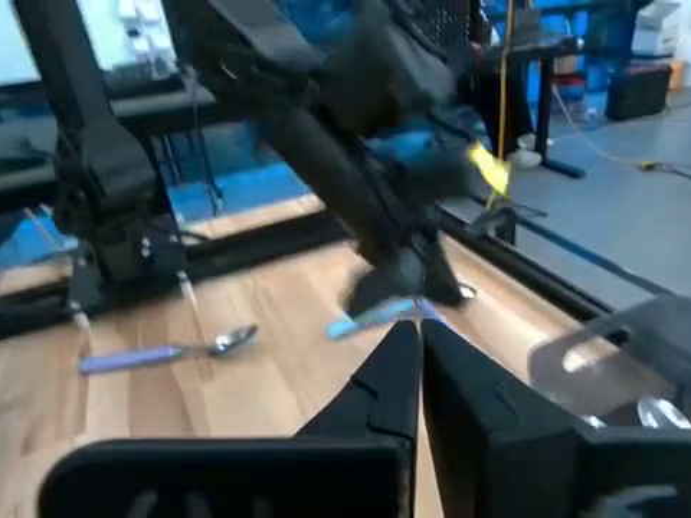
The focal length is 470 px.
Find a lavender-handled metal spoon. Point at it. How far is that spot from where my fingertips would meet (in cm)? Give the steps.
Where the fingertips would meet: at (419, 338), depth ≈ 10.9 cm
Lavender-handled metal spoon: at (226, 343), depth ≈ 42.2 cm
Forward = object depth - fingertip depth = 42.2 - 10.9 = 31.3 cm
Right of the fingertips ≈ -14.4 cm
Down from the fingertips ≈ 5.8 cm
Total distance = √(forward² + right² + down²) = √(31.3² + (-14.4)² + 5.8²) = 34.9 cm
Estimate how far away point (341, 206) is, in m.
0.344
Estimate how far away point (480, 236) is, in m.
0.543
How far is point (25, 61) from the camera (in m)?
2.252
